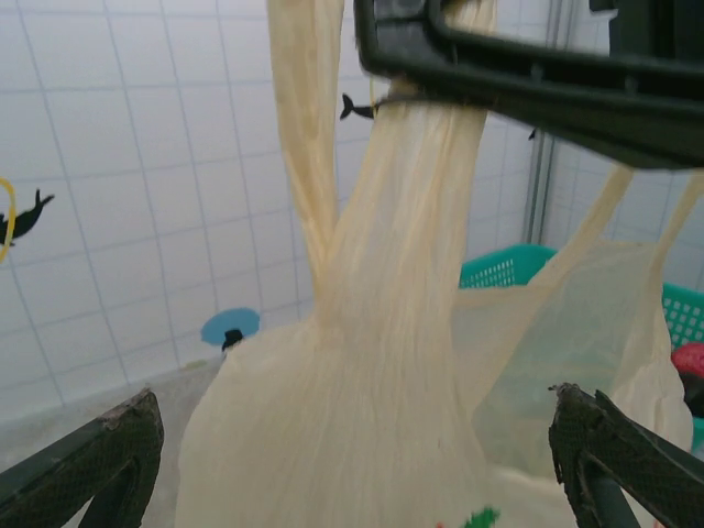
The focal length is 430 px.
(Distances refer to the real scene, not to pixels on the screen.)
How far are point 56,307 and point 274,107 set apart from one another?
0.376 meters

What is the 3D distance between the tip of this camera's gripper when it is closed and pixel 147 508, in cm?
41.7

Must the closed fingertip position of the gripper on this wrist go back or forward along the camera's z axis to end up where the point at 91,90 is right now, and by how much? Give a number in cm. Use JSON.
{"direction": "forward", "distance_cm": 38.0}

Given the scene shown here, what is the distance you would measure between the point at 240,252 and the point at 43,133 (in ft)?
0.878

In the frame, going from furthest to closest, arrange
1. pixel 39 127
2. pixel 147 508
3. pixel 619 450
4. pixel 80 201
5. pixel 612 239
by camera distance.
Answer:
1. pixel 612 239
2. pixel 80 201
3. pixel 39 127
4. pixel 147 508
5. pixel 619 450

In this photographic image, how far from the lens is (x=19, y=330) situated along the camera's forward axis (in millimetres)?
517

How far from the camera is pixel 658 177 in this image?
685 mm

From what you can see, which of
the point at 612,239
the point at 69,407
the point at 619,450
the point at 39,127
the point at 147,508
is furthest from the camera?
the point at 612,239

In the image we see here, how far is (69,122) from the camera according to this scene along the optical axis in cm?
47.5

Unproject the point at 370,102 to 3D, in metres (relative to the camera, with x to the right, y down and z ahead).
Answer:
(0.029, -0.245, 0.647)

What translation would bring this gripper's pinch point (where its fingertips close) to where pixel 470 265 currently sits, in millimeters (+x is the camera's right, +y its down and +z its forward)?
(175, -34, 540)

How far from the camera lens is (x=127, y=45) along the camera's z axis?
1.569 ft

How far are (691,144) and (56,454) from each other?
0.392ft

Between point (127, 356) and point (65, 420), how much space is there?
0.103 meters

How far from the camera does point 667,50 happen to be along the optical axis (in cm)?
8.8

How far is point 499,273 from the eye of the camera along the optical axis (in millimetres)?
674

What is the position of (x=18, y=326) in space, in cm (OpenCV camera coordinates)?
(-40.2, 7.2, 51.5)

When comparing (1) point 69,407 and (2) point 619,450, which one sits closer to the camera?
(2) point 619,450

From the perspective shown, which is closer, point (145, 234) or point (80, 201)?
point (80, 201)

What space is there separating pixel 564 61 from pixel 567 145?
0.845m

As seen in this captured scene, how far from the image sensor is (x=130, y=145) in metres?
0.511

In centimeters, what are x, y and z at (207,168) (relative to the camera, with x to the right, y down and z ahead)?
(-18.8, -12.8, 56.4)

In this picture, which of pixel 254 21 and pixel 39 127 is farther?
pixel 254 21

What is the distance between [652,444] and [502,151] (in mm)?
811

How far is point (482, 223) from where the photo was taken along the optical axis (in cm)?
84.2

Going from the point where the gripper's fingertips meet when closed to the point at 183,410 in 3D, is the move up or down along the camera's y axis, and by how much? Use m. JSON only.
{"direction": "down", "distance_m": 0.146}

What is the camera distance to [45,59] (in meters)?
0.448
